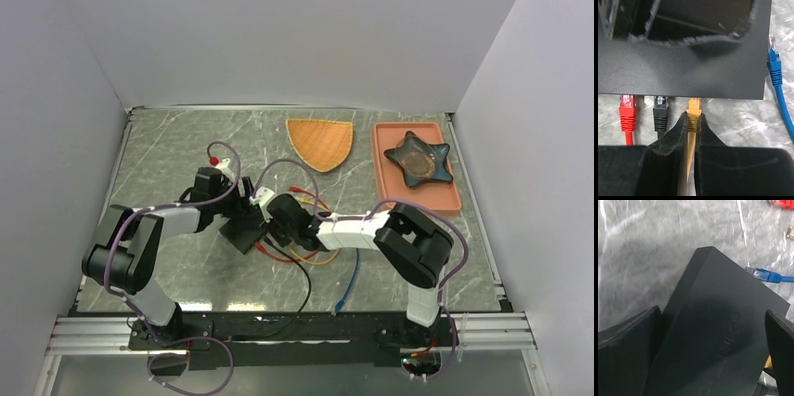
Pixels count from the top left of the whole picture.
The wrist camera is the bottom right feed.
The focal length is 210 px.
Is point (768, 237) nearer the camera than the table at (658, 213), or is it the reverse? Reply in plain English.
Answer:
Depth-wise, of point (768, 237) and the table at (658, 213), the nearer is the table at (658, 213).
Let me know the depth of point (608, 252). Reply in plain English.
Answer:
Along the camera's viewing axis, point (608, 252) is 14.0 centimetres out.
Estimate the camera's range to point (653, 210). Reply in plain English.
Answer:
From the lens, point (653, 210) is about 14.7 centimetres away.
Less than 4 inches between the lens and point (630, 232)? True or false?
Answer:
False
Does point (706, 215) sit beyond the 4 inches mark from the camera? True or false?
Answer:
True
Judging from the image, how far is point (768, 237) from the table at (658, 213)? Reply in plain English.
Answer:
The real-world distance between point (768, 237) and the table at (658, 213) is approximately 11.0 centimetres.
